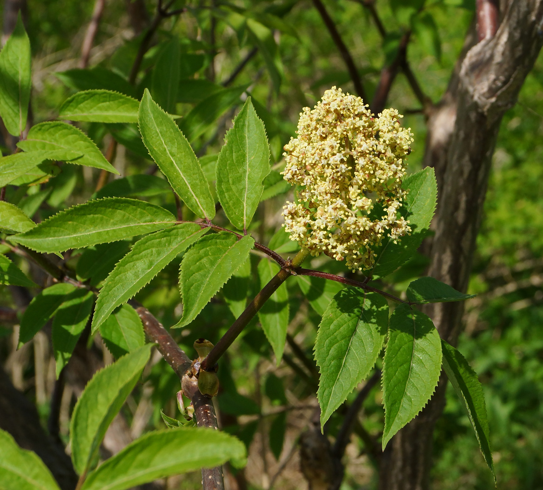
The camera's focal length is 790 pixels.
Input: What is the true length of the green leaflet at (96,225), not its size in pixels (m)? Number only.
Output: 0.060
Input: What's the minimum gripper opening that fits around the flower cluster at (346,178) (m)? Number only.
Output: 0.044
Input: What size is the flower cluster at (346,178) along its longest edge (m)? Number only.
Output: 0.065
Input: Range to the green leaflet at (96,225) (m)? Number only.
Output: 0.297
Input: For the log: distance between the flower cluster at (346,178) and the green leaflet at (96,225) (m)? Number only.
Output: 0.095
